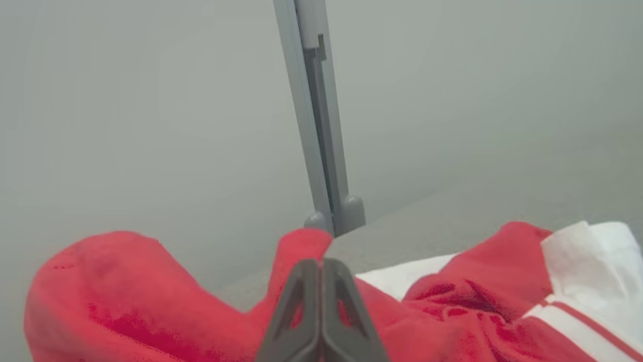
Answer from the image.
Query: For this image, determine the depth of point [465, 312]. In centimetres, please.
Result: Approximately 19.2 centimetres.
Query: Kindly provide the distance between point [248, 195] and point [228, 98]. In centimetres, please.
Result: Around 14.2 centimetres, point to point.
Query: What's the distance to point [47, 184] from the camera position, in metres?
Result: 0.514 metres from the camera.
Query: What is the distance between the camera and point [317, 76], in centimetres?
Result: Its depth is about 65.0 centimetres.
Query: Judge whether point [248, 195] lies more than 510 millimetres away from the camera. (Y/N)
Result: Y
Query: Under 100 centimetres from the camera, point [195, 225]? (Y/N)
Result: Y
